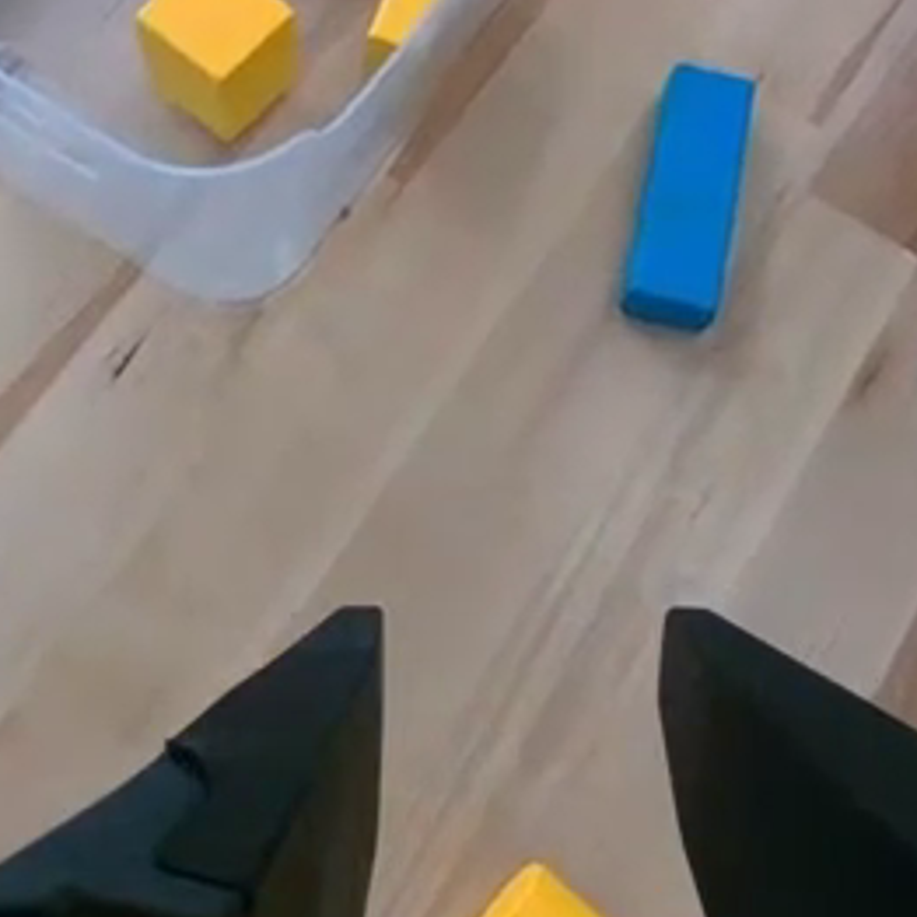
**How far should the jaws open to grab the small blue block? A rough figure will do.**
~0.03 metres

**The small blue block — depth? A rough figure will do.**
~0.31 metres

